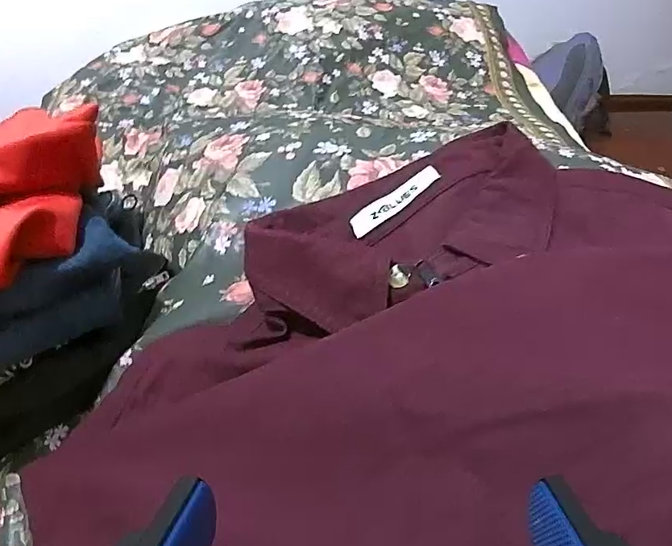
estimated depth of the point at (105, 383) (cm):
30.6
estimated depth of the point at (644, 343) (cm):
17.2
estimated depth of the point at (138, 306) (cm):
33.0
